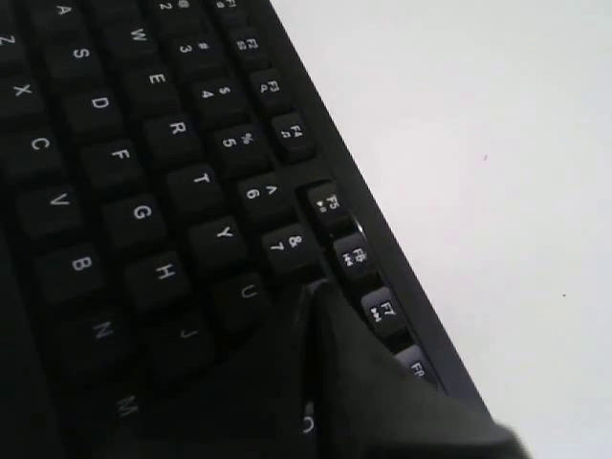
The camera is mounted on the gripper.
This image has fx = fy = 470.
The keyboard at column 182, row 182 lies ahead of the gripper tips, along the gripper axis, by 3.5 centimetres.
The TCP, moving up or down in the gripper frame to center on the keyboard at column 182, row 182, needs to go 3.2 centimetres up.
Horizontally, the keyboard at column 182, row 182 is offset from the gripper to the left.
